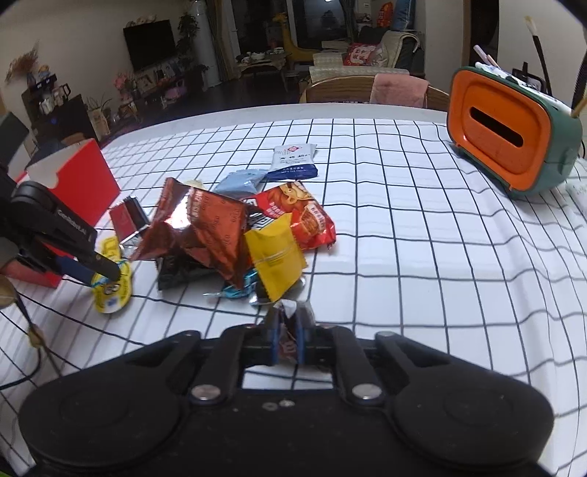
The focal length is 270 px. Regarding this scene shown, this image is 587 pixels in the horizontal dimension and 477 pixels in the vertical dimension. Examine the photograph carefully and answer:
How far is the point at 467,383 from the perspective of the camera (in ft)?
0.169

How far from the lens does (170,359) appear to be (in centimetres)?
6.9

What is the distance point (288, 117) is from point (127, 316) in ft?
1.487

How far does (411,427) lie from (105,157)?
0.742 m

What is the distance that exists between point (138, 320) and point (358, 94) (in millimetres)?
735

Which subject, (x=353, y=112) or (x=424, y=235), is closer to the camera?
(x=424, y=235)

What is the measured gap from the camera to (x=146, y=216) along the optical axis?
299 mm

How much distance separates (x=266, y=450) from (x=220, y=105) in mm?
3555

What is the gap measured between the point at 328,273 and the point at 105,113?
316.6cm

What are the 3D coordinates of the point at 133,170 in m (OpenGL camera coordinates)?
(-0.294, 0.151, -0.443)

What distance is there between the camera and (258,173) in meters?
0.338

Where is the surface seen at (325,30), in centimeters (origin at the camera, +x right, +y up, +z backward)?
(61.4, 363.0, -341.6)

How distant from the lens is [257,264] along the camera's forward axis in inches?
7.73

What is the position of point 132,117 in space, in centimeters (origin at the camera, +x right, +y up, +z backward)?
(-172.6, 145.9, -239.4)

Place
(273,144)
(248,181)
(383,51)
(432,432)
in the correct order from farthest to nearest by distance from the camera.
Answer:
(383,51), (273,144), (248,181), (432,432)

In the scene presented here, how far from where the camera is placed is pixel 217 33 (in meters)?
3.438

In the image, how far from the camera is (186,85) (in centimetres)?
335.2

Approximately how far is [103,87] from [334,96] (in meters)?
2.982

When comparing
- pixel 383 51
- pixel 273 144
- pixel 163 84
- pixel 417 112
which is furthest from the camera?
pixel 163 84

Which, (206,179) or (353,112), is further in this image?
(353,112)

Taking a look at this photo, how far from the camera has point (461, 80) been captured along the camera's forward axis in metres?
0.273

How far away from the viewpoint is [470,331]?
6.91 inches

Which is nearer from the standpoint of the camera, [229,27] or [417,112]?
[417,112]
